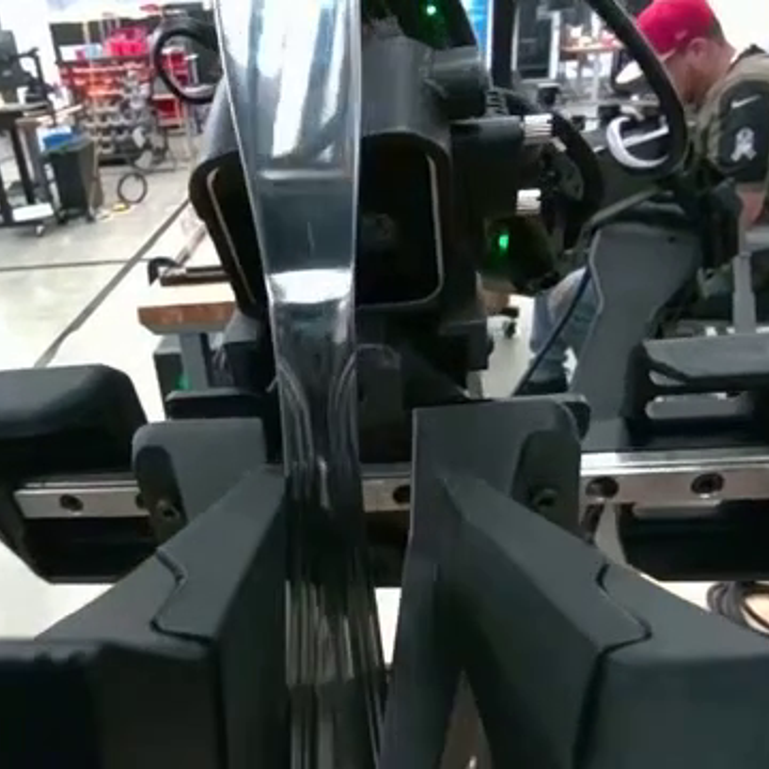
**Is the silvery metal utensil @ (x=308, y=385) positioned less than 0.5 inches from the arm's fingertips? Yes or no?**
No.

